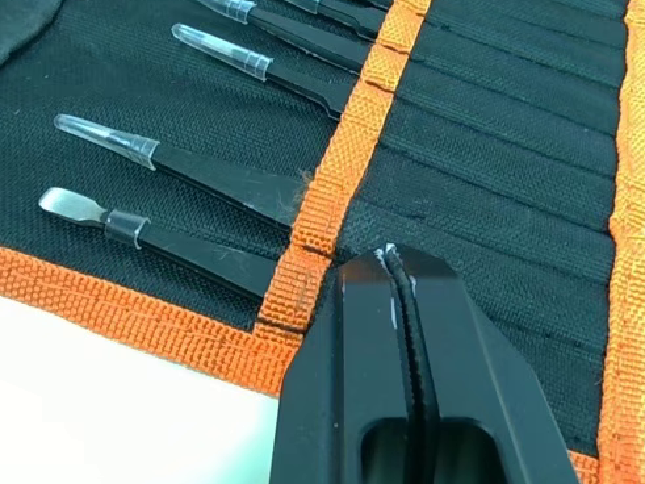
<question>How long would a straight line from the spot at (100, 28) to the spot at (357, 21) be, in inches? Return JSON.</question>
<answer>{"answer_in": 2.7}</answer>
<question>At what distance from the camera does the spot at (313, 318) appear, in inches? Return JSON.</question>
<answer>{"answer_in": 3.9}</answer>
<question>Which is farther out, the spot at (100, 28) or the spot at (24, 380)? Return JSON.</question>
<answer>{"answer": "spot at (100, 28)"}</answer>
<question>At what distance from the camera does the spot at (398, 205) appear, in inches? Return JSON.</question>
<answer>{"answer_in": 4.4}</answer>
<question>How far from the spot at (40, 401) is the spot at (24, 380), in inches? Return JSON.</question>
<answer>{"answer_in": 0.2}</answer>
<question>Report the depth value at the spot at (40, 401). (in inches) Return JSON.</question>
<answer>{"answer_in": 3.7}</answer>
